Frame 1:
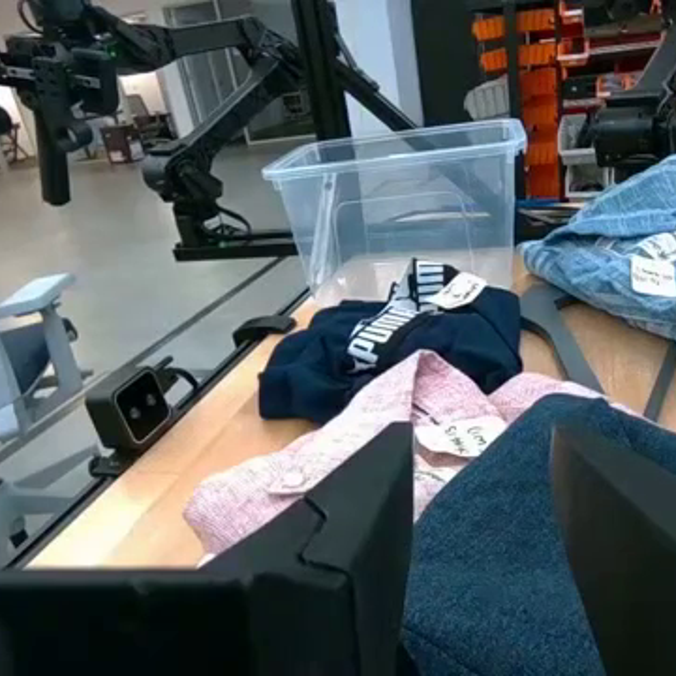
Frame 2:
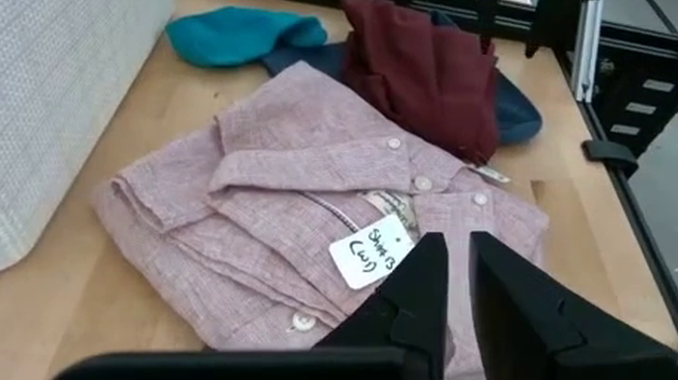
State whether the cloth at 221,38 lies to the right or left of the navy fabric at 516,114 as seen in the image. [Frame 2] left
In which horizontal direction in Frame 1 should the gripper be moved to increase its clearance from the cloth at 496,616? left
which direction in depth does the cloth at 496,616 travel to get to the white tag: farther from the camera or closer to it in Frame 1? farther
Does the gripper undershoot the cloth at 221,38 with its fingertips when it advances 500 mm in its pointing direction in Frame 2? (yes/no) no
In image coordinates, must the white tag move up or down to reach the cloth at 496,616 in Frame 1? down
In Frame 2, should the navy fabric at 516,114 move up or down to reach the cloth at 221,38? up
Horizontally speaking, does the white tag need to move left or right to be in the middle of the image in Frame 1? left
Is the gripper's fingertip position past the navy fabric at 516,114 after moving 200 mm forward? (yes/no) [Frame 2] no
